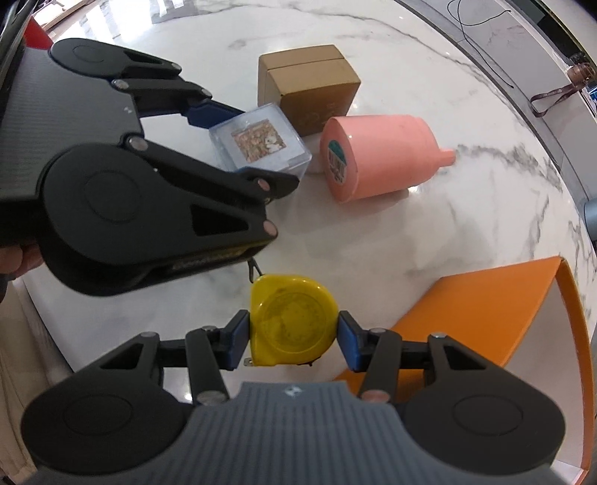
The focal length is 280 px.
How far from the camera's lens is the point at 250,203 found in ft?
0.380

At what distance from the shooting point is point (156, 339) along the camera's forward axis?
84mm

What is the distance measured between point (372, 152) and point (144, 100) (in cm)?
12.9

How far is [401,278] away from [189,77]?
0.255 meters

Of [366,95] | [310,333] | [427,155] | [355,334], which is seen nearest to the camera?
[355,334]

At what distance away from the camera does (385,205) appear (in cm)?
21.1

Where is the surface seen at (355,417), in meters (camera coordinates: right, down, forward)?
(0.012, 0.033, 0.047)

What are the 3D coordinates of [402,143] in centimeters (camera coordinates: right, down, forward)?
(7.0, -7.0, 16.2)

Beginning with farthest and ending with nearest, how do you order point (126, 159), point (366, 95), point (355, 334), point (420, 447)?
point (366, 95), point (355, 334), point (126, 159), point (420, 447)

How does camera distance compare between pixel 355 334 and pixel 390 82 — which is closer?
pixel 355 334

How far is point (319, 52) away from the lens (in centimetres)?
16.0

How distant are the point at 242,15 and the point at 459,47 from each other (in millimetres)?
1254

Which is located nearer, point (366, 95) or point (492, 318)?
point (492, 318)

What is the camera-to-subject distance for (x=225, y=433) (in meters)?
0.043

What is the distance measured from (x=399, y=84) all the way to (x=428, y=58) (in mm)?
91

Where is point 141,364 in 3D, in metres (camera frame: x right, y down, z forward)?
(-0.043, 0.032, 0.065)

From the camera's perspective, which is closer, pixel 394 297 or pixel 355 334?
pixel 355 334

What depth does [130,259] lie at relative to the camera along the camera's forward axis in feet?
0.190

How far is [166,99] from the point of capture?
11.6 cm

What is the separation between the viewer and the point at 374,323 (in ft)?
0.639

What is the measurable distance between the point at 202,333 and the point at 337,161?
139 millimetres

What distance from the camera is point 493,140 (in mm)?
247

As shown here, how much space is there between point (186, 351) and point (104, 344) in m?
0.140
